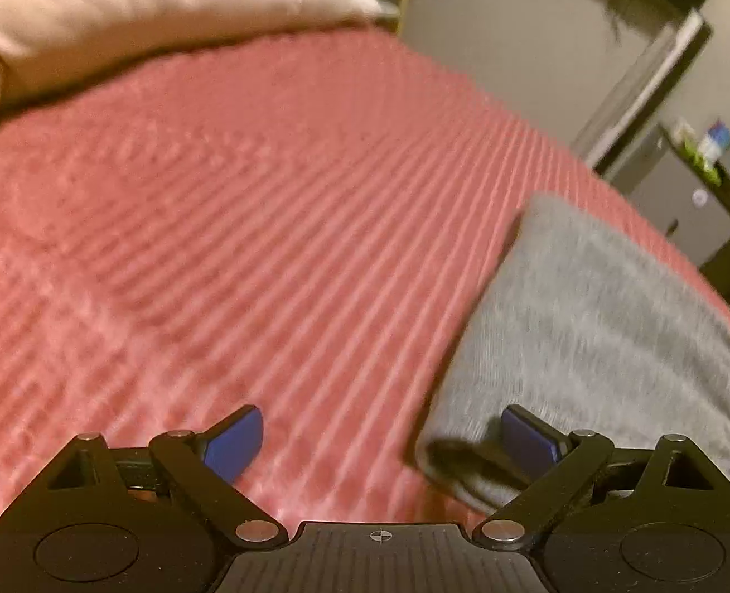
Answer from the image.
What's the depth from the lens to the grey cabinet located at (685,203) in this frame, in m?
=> 1.064 meters.
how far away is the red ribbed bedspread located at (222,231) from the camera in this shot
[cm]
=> 20.5 centimeters.
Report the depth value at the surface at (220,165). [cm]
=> 23.1 centimeters.
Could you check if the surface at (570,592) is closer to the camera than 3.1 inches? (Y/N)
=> Y.
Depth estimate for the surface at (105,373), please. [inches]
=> 5.6 inches.
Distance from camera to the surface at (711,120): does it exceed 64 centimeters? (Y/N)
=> Y.
